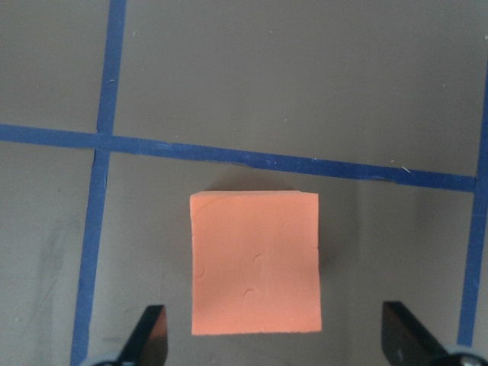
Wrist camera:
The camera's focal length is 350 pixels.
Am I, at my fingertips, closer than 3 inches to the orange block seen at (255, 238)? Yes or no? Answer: Yes
